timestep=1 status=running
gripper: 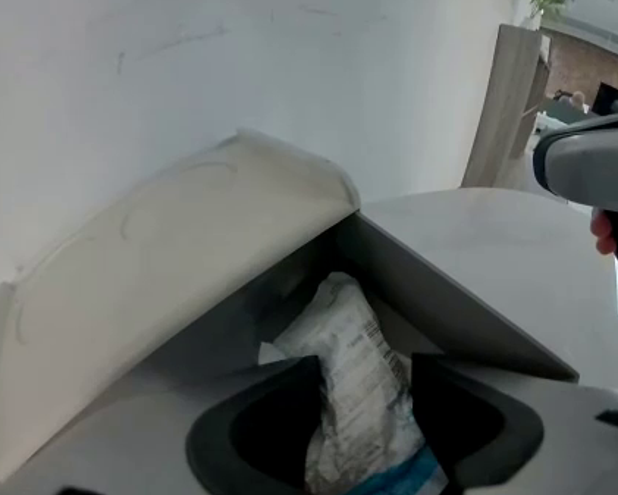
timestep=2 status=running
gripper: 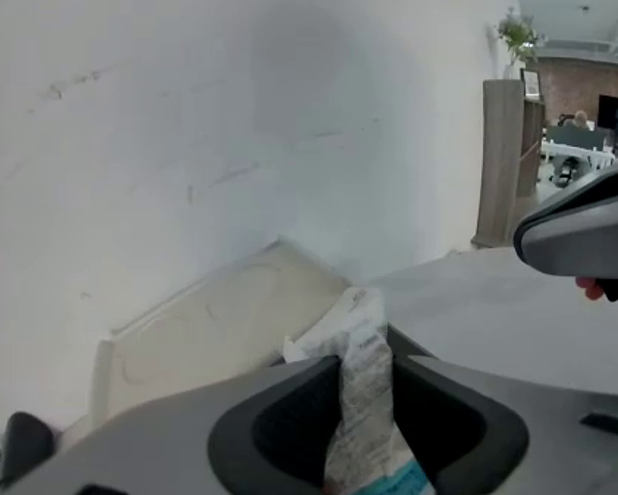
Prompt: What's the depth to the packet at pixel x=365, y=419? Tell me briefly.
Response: Close to 8.0 cm.

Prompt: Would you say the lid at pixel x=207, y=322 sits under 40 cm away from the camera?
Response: Yes.

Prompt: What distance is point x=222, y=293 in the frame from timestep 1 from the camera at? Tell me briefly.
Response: Its depth is about 8.1 cm.

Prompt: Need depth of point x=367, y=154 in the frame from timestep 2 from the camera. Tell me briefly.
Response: 34.1 cm.

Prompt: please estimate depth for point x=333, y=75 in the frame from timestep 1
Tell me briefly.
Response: Approximately 22.2 cm.

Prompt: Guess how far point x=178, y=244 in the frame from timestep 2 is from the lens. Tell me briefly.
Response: Roughly 24.1 cm from the viewpoint.

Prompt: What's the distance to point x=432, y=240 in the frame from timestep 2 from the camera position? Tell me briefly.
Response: Roughly 54.5 cm.

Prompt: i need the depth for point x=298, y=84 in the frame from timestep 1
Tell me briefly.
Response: 20.8 cm, roughly.

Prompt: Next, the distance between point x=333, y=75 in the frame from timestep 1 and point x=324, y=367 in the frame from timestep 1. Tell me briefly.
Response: That's roughly 28.5 cm.

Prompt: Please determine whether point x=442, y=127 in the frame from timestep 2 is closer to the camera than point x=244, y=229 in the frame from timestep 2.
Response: No.

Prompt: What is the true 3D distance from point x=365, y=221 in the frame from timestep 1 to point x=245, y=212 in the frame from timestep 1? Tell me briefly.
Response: Just about 5.7 cm.

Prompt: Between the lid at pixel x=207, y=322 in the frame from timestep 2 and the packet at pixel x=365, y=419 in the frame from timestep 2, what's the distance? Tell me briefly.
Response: They're about 16.3 cm apart.

